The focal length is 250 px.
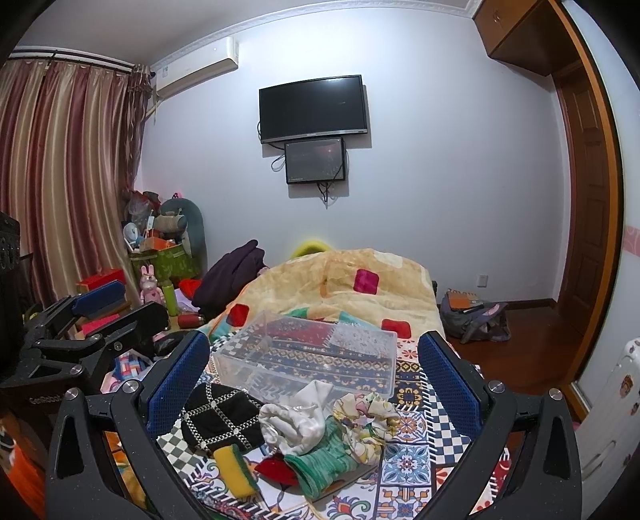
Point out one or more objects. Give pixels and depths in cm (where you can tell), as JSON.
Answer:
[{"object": "bag", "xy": [476, 316], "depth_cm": 121.7}, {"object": "patterned bedspread", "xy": [416, 460], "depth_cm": 22.0}, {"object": "clear box", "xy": [308, 356]}, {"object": "striped curtain", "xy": [68, 176]}]

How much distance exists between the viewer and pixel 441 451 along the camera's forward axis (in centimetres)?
22.6

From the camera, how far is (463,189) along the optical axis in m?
1.414

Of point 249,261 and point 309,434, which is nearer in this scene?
point 309,434

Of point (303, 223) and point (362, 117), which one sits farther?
point (303, 223)

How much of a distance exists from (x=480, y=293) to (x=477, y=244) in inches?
15.41

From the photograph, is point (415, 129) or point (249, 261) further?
point (415, 129)

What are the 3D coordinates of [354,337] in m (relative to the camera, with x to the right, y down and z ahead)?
(0.076, 0.130, 0.435)

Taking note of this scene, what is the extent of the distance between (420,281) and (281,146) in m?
1.312

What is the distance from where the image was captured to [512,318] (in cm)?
142.4

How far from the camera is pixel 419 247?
1.603 metres

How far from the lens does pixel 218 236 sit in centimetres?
190.2

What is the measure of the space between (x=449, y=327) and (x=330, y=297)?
99.9 centimetres

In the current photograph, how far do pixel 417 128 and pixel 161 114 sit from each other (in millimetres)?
2227

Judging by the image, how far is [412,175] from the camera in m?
1.476

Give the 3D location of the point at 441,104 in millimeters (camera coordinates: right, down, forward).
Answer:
(889, -1115, 1269)

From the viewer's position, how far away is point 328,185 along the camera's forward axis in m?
1.617

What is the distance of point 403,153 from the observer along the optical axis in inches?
56.88
